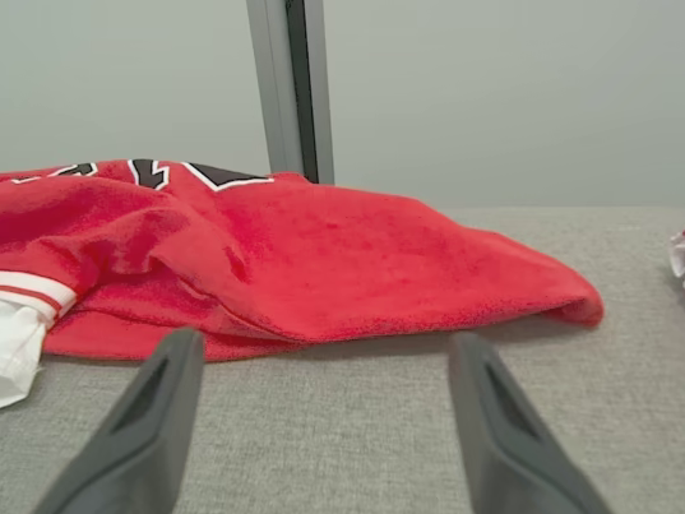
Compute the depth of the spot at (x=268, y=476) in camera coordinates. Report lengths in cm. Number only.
19.8
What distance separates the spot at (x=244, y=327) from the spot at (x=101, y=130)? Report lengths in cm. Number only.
52.9
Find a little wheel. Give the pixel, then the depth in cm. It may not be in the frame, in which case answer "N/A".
N/A
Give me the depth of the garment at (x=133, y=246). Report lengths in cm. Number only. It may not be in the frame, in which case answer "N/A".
27.3
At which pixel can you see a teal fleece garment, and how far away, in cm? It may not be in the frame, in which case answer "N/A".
N/A
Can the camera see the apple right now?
no
